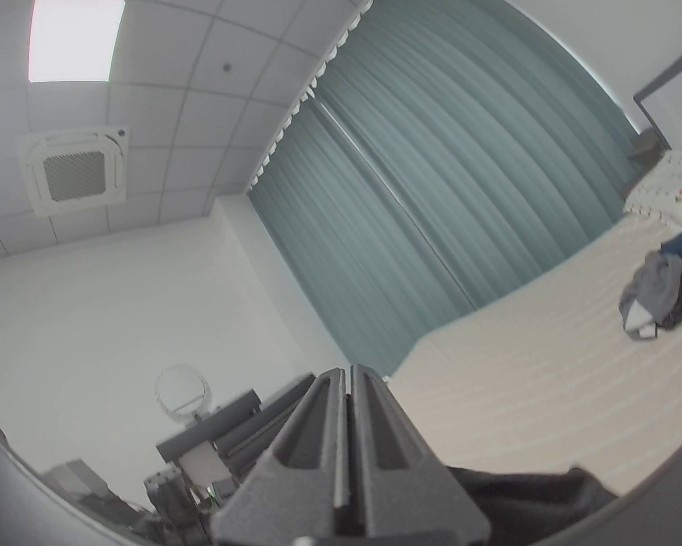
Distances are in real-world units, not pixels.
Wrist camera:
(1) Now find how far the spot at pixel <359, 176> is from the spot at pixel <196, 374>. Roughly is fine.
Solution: approximately 2.5 meters
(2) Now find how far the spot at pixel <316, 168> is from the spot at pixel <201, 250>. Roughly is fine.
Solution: approximately 1.8 meters
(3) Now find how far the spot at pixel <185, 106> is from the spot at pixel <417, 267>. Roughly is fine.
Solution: approximately 2.4 meters
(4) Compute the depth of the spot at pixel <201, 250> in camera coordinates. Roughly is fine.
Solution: approximately 2.9 meters
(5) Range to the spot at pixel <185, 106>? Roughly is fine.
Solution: approximately 1.6 meters
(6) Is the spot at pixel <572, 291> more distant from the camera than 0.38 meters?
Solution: yes
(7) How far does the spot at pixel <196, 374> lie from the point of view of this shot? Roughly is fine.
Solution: approximately 2.3 meters
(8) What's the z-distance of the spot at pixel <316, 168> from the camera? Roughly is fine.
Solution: approximately 2.4 meters
